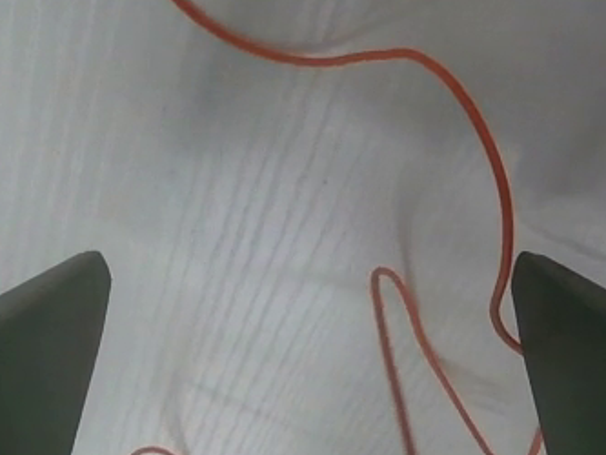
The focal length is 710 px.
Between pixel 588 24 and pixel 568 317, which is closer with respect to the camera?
pixel 568 317

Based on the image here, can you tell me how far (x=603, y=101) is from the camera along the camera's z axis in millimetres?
156

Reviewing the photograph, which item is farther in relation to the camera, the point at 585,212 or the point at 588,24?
the point at 585,212

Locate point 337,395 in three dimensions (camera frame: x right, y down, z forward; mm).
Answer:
(12, 53, 227)

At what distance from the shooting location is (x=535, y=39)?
0.497 ft

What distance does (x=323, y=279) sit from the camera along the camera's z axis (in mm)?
201

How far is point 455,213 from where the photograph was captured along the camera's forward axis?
18.0 centimetres

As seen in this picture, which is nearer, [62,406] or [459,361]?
[62,406]

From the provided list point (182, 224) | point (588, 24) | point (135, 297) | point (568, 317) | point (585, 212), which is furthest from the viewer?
point (135, 297)

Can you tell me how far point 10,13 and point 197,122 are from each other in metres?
0.053

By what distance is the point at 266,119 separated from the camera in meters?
0.175

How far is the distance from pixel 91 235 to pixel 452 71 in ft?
0.374

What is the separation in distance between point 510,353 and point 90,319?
119mm

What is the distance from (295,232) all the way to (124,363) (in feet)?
0.280

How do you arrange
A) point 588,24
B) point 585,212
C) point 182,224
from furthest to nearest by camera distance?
1. point 182,224
2. point 585,212
3. point 588,24

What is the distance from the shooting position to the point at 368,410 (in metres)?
0.228

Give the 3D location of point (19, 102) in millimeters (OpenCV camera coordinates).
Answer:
(-74, -33, 188)

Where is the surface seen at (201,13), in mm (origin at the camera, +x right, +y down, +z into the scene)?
(-23, -50, 163)

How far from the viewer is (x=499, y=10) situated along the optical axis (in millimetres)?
149

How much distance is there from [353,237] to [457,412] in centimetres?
7.1

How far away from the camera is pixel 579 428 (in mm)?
116

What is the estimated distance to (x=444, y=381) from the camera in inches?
8.44

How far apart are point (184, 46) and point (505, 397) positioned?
13.6cm
